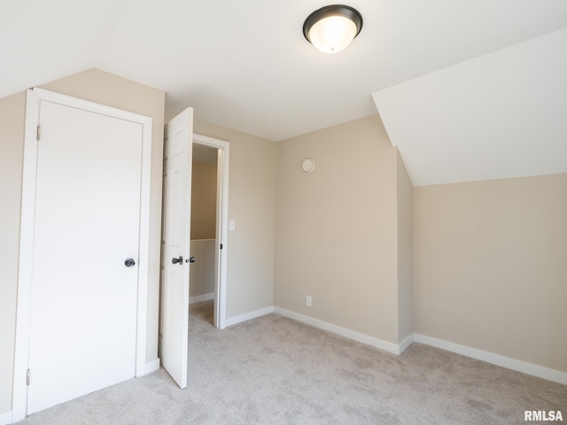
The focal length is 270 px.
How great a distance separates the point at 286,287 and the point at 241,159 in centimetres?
178

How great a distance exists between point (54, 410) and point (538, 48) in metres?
3.83

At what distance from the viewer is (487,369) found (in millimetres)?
2355

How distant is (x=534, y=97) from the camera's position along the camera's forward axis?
6.23ft

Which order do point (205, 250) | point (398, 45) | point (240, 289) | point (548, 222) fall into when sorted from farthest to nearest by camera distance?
point (205, 250), point (240, 289), point (548, 222), point (398, 45)

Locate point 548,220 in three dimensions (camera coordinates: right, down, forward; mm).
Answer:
(2193, 62, 2262)

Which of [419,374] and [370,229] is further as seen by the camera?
[370,229]

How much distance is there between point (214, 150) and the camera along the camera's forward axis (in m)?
4.45

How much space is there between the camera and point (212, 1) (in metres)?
1.41

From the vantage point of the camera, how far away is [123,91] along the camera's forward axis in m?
2.14

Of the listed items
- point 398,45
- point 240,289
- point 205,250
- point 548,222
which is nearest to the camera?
point 398,45

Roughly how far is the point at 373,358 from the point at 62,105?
3206 mm

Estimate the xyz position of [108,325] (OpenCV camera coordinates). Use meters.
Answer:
(-1.31, 0.85, 2.05)

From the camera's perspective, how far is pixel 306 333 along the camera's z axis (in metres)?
3.09

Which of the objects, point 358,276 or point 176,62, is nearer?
point 176,62

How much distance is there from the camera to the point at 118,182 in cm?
210

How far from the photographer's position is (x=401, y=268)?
2.71 meters

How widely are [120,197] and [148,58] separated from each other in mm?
1029

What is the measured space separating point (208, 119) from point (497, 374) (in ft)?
12.0

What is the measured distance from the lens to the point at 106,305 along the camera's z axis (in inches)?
80.4

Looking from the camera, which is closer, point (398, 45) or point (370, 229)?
point (398, 45)

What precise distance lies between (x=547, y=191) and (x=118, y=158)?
3480mm

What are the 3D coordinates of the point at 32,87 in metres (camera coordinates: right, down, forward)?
(-1.60, -0.80, 1.75)
